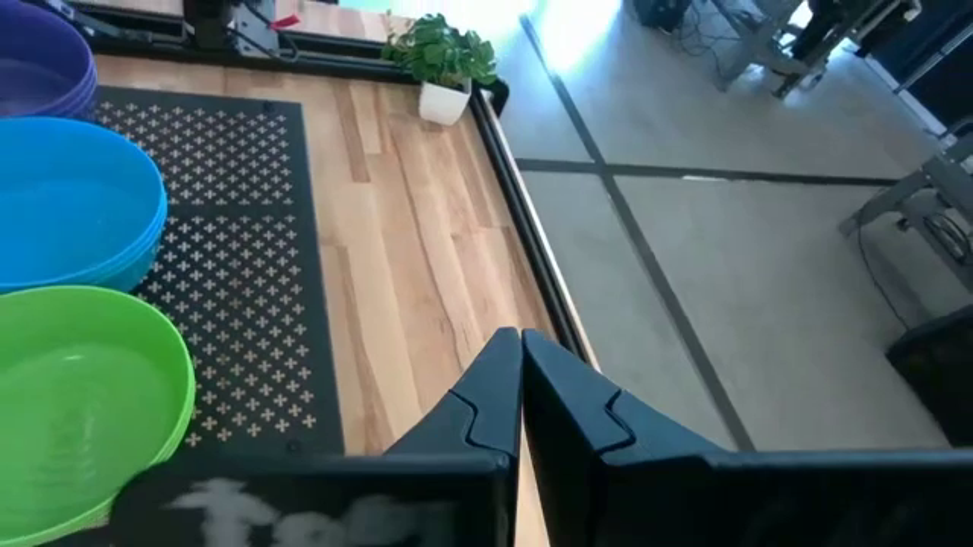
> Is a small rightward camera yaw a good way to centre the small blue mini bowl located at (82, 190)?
no
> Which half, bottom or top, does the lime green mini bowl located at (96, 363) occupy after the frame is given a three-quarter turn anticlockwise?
top
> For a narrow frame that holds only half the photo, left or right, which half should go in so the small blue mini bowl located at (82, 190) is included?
left
